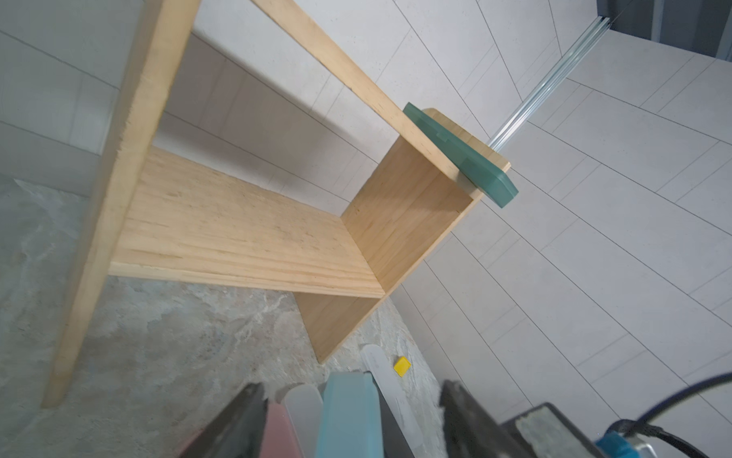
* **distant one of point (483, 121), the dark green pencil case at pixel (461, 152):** Point (483, 121)
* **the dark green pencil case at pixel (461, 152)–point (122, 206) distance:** 33.4 cm
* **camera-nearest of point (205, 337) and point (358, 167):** Point (205, 337)
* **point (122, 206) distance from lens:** 17.2 cm
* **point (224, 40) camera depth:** 44.1 cm
